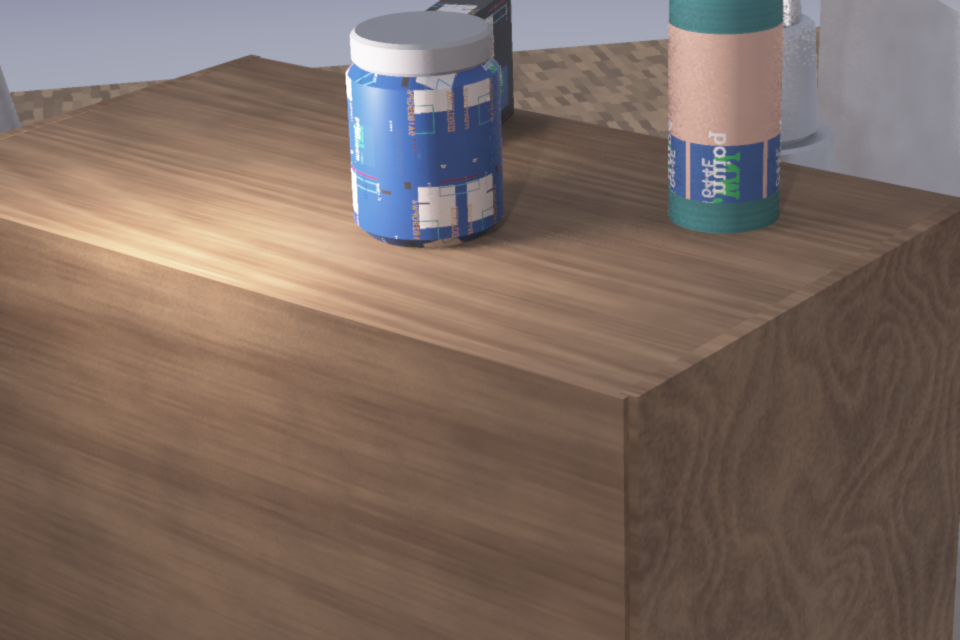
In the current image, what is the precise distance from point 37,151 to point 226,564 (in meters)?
0.272

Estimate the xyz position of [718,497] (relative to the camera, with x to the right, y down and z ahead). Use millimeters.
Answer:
(100, 75, 903)

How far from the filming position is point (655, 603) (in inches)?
34.68

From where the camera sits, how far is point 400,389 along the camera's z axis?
3.001 feet

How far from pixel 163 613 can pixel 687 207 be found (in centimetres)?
33.2

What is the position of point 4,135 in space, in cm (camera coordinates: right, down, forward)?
(-26.3, -10.2, 118.8)

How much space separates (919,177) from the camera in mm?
1509

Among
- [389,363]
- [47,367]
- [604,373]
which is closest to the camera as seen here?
[604,373]

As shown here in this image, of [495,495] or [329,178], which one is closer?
[495,495]

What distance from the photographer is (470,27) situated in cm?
98.8

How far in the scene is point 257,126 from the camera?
1.190m

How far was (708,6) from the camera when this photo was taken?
96.7 cm

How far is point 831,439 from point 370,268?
223 mm

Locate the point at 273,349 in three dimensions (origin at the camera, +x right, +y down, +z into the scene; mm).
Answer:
(-92, 13, 960)

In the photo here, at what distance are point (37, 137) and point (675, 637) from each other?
1.613 ft

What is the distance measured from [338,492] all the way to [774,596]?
0.201 meters

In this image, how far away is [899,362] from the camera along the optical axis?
1.009 meters

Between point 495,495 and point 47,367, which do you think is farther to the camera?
point 47,367

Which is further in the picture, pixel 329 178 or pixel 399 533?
pixel 329 178

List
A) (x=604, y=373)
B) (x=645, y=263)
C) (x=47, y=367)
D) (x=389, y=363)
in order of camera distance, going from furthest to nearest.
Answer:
(x=47, y=367), (x=645, y=263), (x=389, y=363), (x=604, y=373)

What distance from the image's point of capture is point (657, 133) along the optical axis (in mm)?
5335

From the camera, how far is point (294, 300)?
0.944 m

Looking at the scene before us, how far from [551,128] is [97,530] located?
32.4 centimetres
